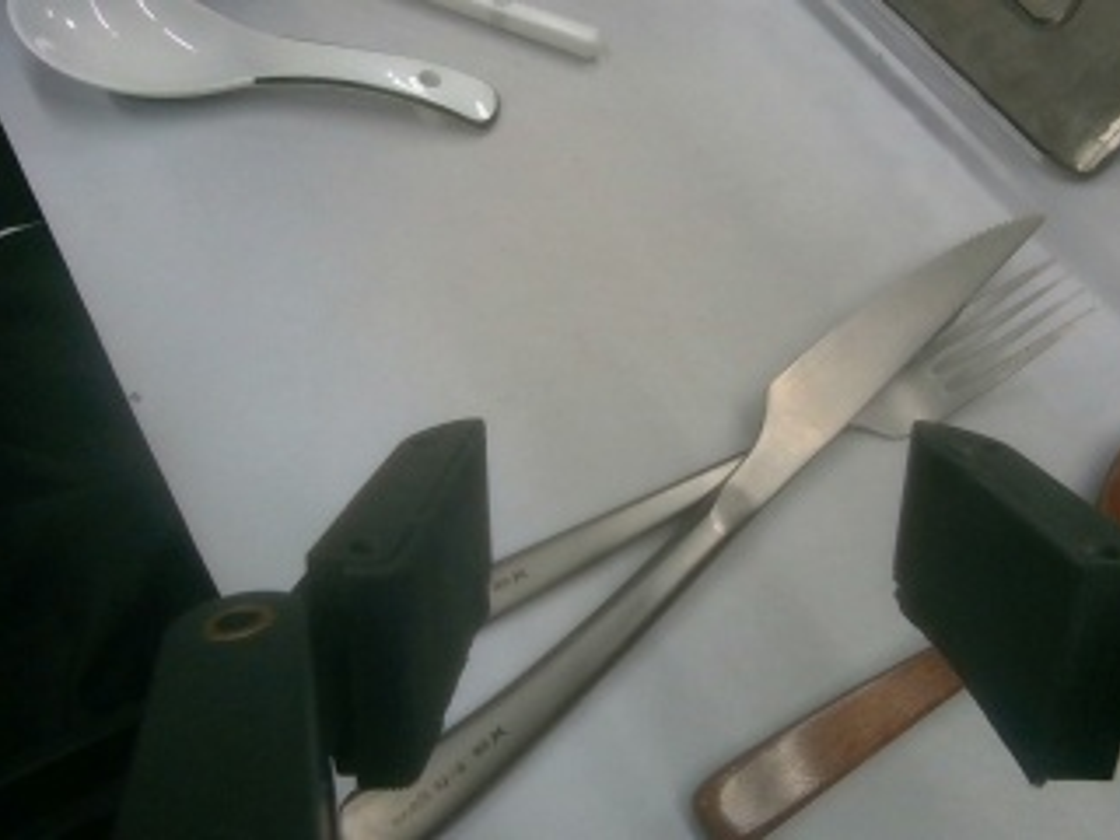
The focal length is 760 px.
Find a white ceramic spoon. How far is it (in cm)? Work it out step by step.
Location: (145, 47)
Endpoints: (19, 37), (466, 73)
Size in pixels = sqrt((466 - 19)^2 + (73 - 37)^2) = 448 px
True size: about 12.5 cm
Depth = focal length * true size / size in pixels = 760 * 12.5 / 448 = 21.2 cm
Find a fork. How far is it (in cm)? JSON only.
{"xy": [1020, 313], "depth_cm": 21.6}
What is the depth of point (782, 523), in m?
0.19
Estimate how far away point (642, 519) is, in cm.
18.6
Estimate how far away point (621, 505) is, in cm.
19.0
